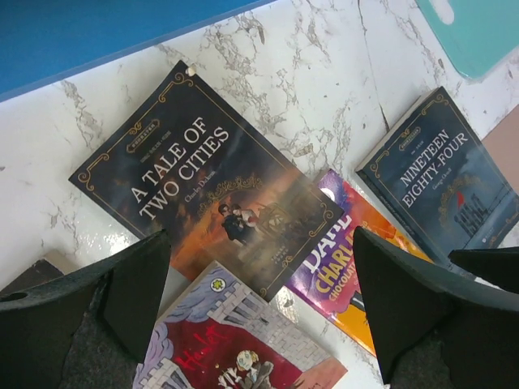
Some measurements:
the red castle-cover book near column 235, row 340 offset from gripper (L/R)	2.4 centimetres left
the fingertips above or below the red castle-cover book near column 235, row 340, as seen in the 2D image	above
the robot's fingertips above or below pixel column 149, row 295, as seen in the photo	above
